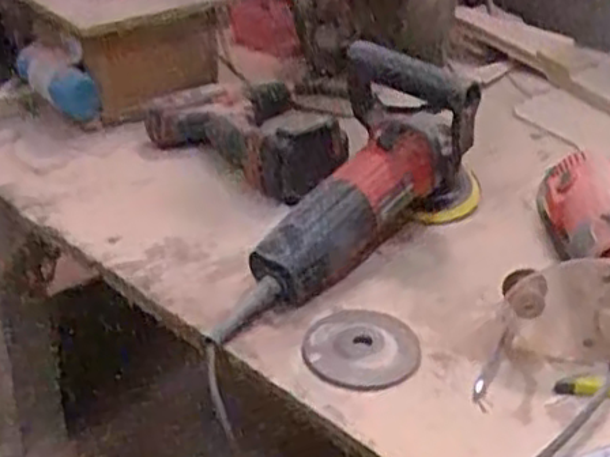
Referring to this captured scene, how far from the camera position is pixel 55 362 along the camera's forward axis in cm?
134.5

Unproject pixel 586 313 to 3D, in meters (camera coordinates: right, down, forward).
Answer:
(0.207, 0.063, 0.629)

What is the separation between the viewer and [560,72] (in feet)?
3.515

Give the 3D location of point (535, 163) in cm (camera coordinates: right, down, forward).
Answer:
(24.4, -6.9, 90.6)

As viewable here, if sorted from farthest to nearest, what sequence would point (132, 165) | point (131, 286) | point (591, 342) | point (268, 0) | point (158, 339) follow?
point (158, 339) > point (268, 0) > point (132, 165) > point (131, 286) > point (591, 342)

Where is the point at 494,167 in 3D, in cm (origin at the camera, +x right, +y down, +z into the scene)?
(20.3, -6.5, 91.4)

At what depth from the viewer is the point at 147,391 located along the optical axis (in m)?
1.290

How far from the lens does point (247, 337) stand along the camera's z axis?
0.653 m

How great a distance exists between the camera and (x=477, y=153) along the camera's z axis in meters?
0.942

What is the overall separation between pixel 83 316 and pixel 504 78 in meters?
0.686

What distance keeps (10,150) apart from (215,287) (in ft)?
1.285

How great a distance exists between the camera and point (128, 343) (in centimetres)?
127.2

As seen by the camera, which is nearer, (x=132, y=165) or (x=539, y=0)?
(x=132, y=165)

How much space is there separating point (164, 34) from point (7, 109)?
19.0 centimetres

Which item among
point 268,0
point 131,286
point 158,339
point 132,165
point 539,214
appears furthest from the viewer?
point 158,339

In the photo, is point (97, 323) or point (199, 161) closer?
point (199, 161)

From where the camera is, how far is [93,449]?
4.394 feet

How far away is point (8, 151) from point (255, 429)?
1.479ft

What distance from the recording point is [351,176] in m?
0.720

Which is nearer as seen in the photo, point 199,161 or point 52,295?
point 199,161

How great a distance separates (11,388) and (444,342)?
3.120ft

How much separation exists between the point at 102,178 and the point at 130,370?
0.478 m

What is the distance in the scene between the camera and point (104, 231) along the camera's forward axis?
78.0 cm
